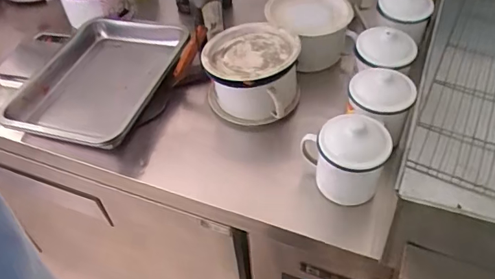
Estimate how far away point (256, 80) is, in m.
0.756
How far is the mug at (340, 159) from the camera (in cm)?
67.5
